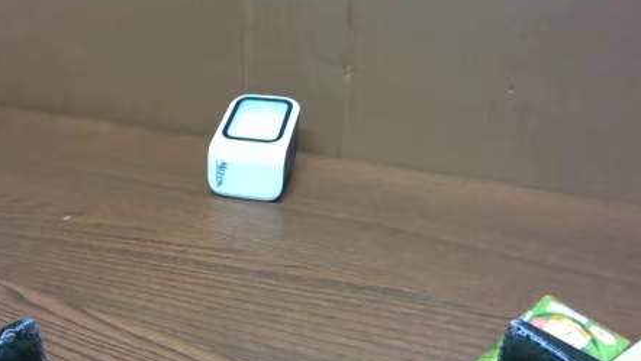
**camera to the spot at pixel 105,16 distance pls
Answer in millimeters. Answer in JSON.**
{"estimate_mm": 693}

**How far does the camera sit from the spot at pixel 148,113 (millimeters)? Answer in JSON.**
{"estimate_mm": 740}

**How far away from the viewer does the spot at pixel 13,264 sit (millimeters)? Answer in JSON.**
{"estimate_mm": 401}

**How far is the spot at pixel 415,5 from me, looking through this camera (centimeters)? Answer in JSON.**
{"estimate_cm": 55.9}

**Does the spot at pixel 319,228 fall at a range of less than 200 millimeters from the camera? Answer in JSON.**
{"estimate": false}

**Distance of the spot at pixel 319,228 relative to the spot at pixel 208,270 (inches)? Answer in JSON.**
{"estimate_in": 5.1}

